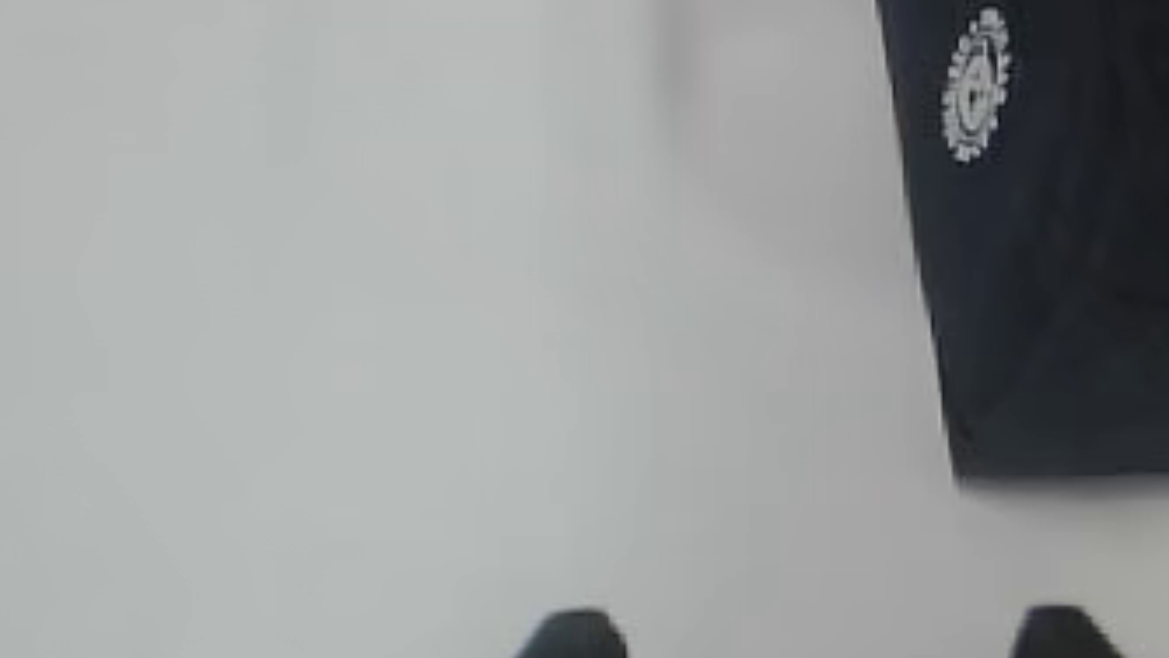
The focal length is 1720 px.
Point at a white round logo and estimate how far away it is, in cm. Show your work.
Pixel: (978, 82)
Opposite edges: (959, 158), (995, 12)
Size in pixels = √((995 − 959)² + (158 − 12)²) = 150 px
Real size ≈ 3.6 cm
Depth = focal length × real size ÷ size in pixels = 1720 × 3.6 ÷ 150 = 41.3 cm
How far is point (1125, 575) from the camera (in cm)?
39.4
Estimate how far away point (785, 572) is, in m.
0.395
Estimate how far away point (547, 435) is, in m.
0.418
